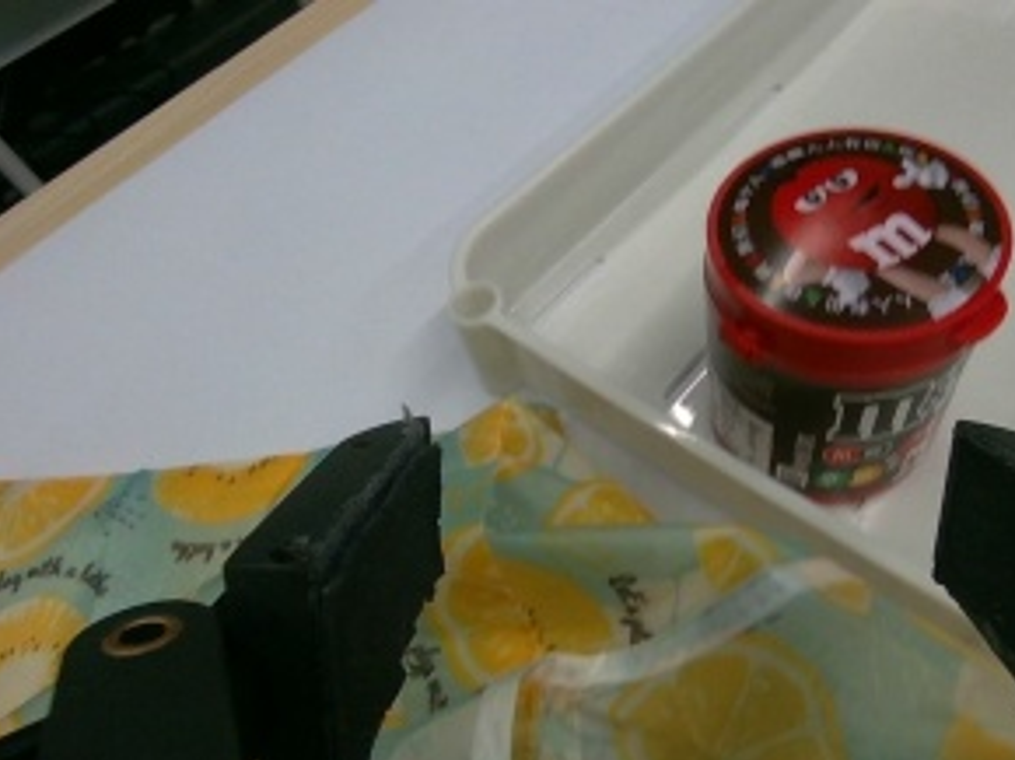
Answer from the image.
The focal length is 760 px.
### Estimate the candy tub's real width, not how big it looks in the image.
Roughly 2.3 in.

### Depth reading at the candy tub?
It's about 5.9 in away.

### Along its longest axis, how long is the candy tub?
Around 3.7 in long.

